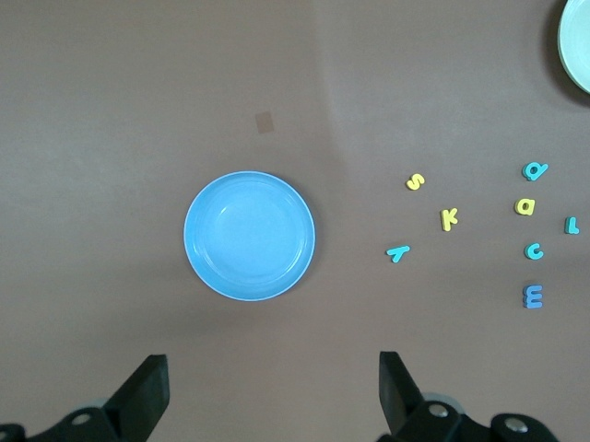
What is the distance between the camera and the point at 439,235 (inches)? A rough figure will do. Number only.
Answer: 22
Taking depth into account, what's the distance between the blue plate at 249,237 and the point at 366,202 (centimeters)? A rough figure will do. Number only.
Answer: 19
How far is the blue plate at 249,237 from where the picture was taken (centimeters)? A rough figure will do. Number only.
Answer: 55
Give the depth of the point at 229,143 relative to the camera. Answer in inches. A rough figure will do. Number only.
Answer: 21
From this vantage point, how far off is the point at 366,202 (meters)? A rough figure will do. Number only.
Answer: 0.55
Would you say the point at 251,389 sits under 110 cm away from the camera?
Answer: Yes
